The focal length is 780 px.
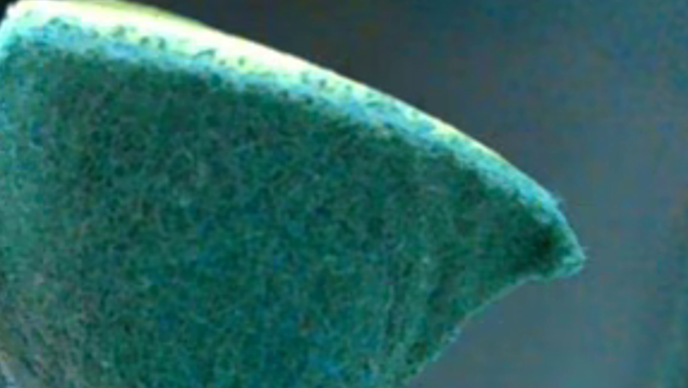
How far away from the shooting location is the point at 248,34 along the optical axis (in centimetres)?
18.0

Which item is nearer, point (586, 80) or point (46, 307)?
point (46, 307)

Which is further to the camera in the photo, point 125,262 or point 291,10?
point 291,10

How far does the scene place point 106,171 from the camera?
65mm

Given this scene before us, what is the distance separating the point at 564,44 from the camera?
0.663 ft

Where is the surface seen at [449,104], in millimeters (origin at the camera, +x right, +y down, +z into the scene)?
(24, -21, 194)

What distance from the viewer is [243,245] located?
67 mm

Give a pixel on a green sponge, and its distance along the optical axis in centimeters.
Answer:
(221, 307), 6.7 centimeters

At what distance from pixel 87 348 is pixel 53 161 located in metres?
0.017

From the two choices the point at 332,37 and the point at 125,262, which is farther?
the point at 332,37

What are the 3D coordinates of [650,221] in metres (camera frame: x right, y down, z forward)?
(0.074, 0.007, 0.209)

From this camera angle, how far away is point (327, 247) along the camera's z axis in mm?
69

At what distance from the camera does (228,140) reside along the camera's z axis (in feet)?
0.215

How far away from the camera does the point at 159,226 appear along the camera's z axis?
66 mm

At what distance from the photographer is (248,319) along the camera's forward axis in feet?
0.223

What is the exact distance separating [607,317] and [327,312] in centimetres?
15.2

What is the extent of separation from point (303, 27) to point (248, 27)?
0.013 metres
